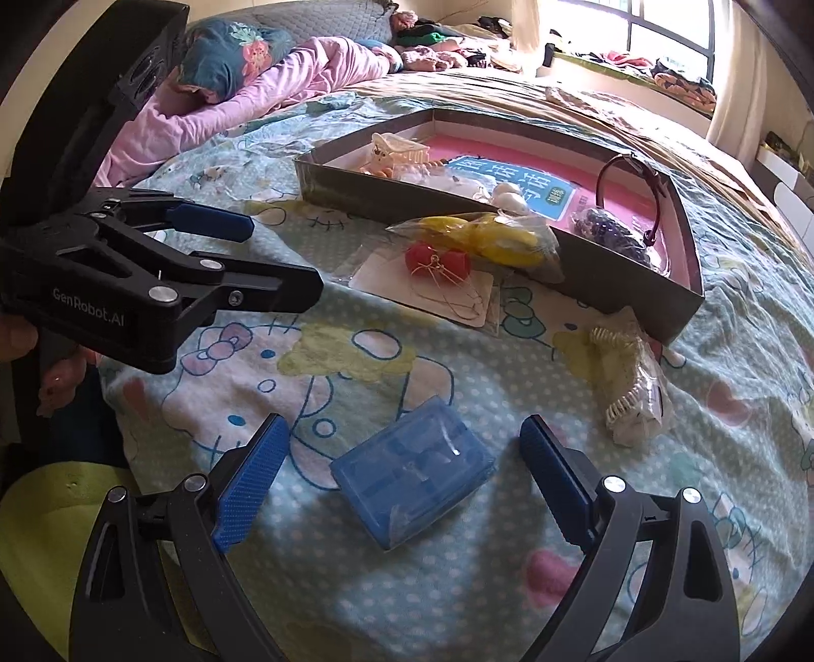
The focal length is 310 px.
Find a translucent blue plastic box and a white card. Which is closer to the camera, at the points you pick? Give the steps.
Translucent blue plastic box: at (412, 466), depth ≈ 8.2 cm
White card: at (391, 278), depth ≈ 15.8 cm
Comparison: 8.2 < 15.8
Answer: translucent blue plastic box
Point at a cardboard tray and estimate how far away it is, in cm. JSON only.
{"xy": [635, 301], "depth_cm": 12.9}
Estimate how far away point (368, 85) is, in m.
0.815
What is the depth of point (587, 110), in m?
0.516
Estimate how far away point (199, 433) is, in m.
0.107
